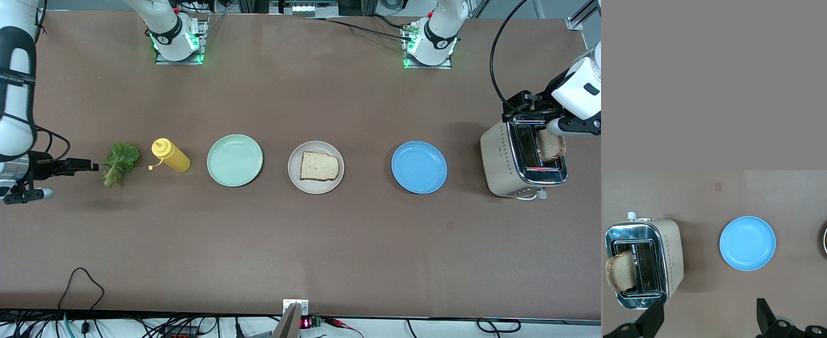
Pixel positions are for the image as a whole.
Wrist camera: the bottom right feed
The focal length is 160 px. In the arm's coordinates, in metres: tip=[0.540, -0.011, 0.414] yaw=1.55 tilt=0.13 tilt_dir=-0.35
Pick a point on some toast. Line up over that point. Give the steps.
Toast: pixel (621, 270)
Going straight down, the gripper lands at: (722, 236)
Offset right in the picture ≈ -0.252 m
Offset up in the picture ≈ -0.054 m
Picture right, in the arm's axes = (cos(yaw), sin(yaw)) = (cos(1.55), sin(1.55)) = (0.021, 1.000)
Picture up, in the arm's axes = (-sin(yaw), cos(yaw)) = (-1.000, 0.021)
Move = offset right × picture right + offset up × picture up = -0.252 × (0.021, 1.000) + (-0.054) × (-1.000, 0.021) = (0.049, -0.253) m
Target = tip + move = (0.540, -0.011) + (0.049, -0.253) = (0.589, -0.264) m
Distance to move = √(0.049² + (-0.253)²) = 0.258 m
Lined up before the move (within 0.02 m)? 0.258 ≥ 0.02, so no
